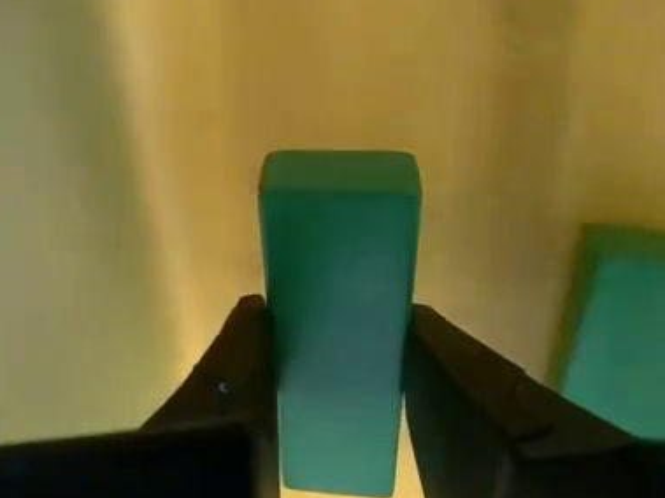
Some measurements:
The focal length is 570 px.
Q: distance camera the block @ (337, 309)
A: The block @ (337, 309) sits about 9 cm away.
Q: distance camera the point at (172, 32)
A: The point at (172, 32) sits about 12 cm away.
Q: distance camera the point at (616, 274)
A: The point at (616, 274) sits about 11 cm away.
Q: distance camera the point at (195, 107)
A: The point at (195, 107) sits about 12 cm away.
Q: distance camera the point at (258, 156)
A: The point at (258, 156) sits about 12 cm away.
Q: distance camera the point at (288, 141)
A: The point at (288, 141) sits about 12 cm away.
